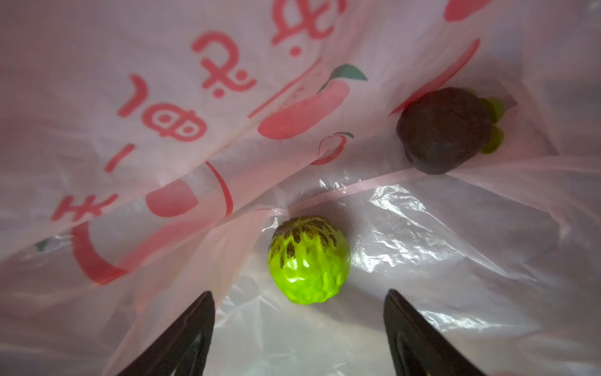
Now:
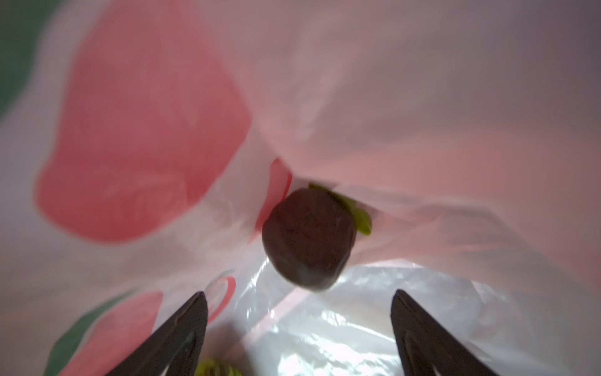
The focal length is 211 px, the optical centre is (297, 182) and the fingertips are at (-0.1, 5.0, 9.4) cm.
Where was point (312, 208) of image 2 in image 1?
[467, 102]
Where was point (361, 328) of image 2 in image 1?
[436, 219]
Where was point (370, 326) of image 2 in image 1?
[448, 221]
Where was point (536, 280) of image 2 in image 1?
out of view
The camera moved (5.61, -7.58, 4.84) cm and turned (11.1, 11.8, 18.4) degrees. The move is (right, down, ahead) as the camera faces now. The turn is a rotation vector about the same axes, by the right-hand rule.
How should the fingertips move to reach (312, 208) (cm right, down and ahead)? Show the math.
In image 1: (467, 102)
Lens distortion: small
Without the rotation = (467, 102) rotated by (-11.1, -11.8, -18.4) degrees = (376, 118)
Disparity in y = 118 - 208 = -90 px
Pixels from centre = 118 - 182 = -64 px
Depth = (focal length · move down - pixels from centre · move ahead) / disparity = (211 · (-7.58) - (-64) · 4.84) / (-90) = (-1599.38 - (-309.76)) / (-90) = -1289.62 / (-90) = 14.3 cm
Right of the camera ≈ 1.0 cm
Down from the camera ≈ 1.6 cm
Offset = (right, down, depth) - fingertips = (1.0, 1.6, 14.3) - (-0.1, 5.0, 9.4) = (1.1, -3.4, 4.9) cm
If I closed now, would that point be between the fingertips? no
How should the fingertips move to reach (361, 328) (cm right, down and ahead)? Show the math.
In image 1: (436, 219)
Lens distortion: small
Without the rotation = (436, 219) rotated by (-11.1, -11.8, -18.4) degrees = (394, 219)
Disparity in y = 219 - 328 = -109 px
Pixels from centre = 219 - 182 = 37 px
Depth = (focal length · move down - pixels from centre · move ahead) / disparity = (211 · (-7.58) - 37 · 4.84) / (-109) = (-1599.38 - 179.08) / (-109) = -1778.46 / (-109) = 16.3 cm
Right of the camera ≈ 5.0 cm
Down from the camera ≈ 10.6 cm
Offset = (right, down, depth) - fingertips = (5.0, 10.6, 16.3) - (-0.1, 5.0, 9.4) = (5.1, 5.6, 6.9) cm
If I closed now, would that point be between the fingertips? no
